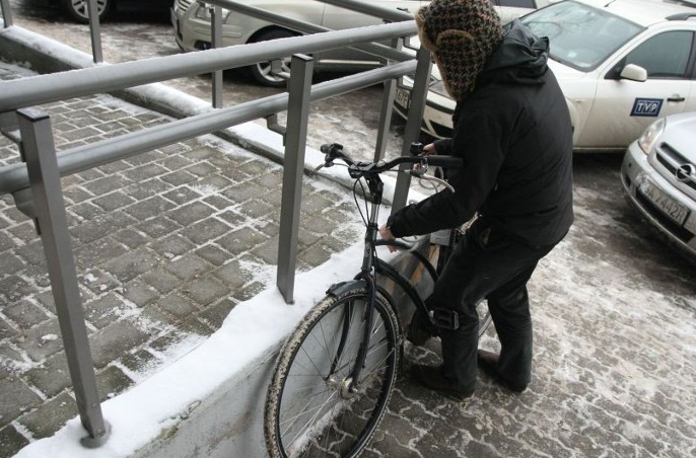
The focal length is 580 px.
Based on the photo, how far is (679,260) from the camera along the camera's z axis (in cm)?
495

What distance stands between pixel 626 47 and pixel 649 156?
1410mm

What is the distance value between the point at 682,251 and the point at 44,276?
4.54 metres

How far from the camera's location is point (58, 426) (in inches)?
80.7

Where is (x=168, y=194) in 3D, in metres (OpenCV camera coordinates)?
(-1.08, -0.21, 3.54)

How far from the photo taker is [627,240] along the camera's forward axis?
5.15 m

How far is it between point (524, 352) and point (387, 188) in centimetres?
126

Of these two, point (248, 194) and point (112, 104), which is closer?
point (248, 194)

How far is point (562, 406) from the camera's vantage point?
3.17 metres

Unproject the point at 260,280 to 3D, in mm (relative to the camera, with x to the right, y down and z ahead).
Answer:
(-432, 253, 2882)

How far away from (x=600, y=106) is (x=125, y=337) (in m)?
5.20

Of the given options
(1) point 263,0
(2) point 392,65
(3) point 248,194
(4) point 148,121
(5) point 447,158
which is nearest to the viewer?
(5) point 447,158

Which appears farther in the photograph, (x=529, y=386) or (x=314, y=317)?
(x=529, y=386)

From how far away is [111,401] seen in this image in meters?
1.92

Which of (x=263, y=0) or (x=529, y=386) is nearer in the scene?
(x=529, y=386)

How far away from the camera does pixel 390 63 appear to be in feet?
10.0

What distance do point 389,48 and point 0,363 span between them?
2187 millimetres

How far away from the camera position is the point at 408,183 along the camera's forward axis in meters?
3.09

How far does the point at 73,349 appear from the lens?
1.64m

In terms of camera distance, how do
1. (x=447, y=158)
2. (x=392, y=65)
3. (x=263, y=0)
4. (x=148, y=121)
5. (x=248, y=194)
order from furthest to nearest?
(x=263, y=0) → (x=148, y=121) → (x=248, y=194) → (x=392, y=65) → (x=447, y=158)

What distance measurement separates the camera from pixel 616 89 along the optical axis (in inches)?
229

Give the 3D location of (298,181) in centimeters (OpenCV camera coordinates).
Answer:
(-19, -18, 221)

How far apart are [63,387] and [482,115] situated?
187 centimetres
